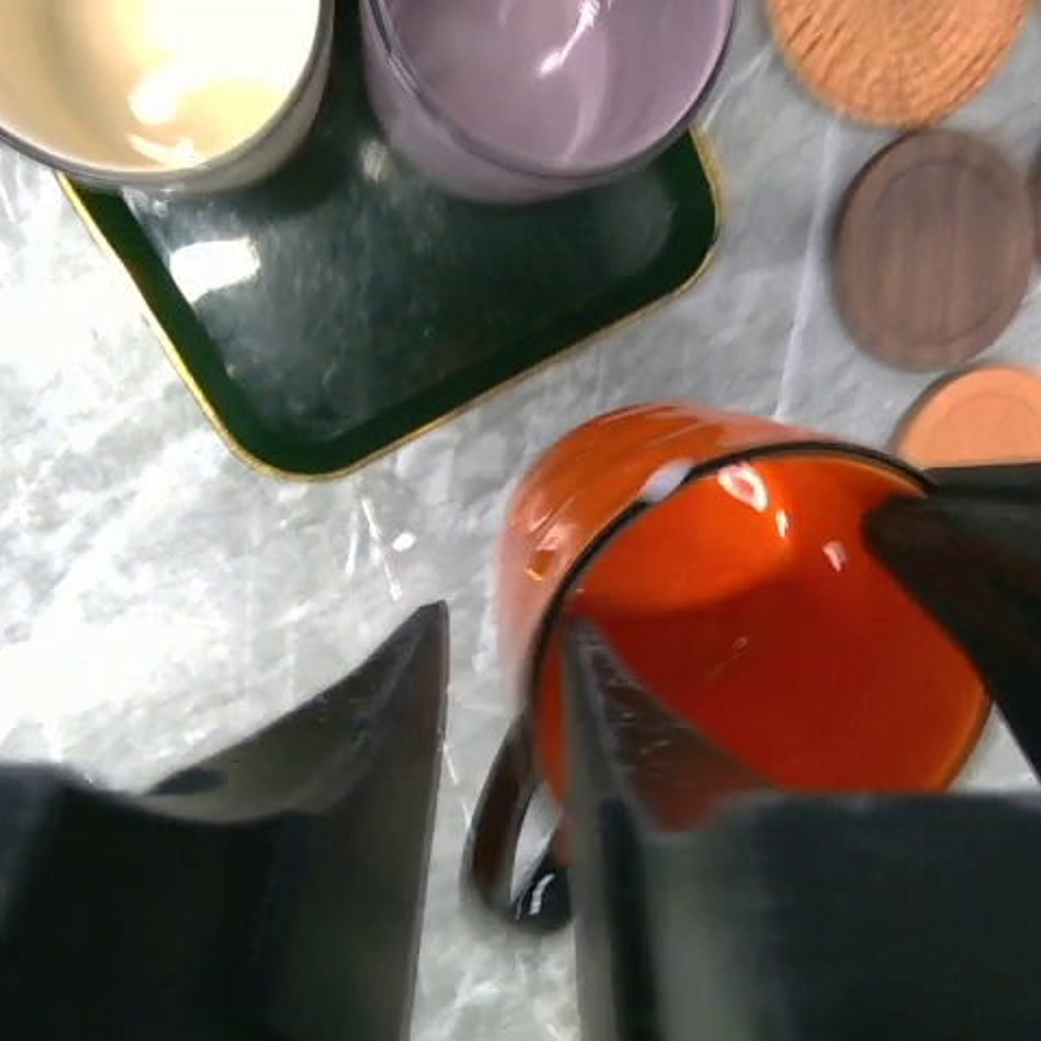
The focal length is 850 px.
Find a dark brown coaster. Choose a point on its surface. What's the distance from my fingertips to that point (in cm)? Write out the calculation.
Where the fingertips would meet: at (504, 626), depth ≈ 14.9 cm
Dark brown coaster: at (935, 227), depth ≈ 32.2 cm
Forward = object depth - fingertip depth = 32.2 - 14.9 = 17.3 cm
Right of the fingertips ≈ 15.7 cm
Down from the fingertips ≈ -13.1 cm
Distance = sqrt(forward^2 + right^2 + down^2) = sqrt(17.3^2 + 15.7^2 + (-13.1)^2) = 26.8 cm
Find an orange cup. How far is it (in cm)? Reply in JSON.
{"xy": [683, 529], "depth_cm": 19.2}
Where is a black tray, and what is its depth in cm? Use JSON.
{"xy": [346, 303], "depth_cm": 28.4}
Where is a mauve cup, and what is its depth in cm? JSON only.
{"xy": [520, 101], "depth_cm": 27.8}
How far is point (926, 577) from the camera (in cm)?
14.6
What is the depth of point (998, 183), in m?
0.322
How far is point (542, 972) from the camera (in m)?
0.373
